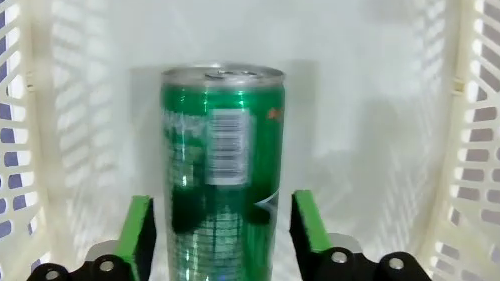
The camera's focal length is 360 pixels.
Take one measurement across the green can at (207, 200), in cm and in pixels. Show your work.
Actual span ≈ 4.4 cm
Edge pixels: (166, 200), (277, 200)
Span in pixels = 277 - 166 = 111 px
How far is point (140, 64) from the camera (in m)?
0.172
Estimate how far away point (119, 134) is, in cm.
18.0
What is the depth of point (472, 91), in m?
0.167
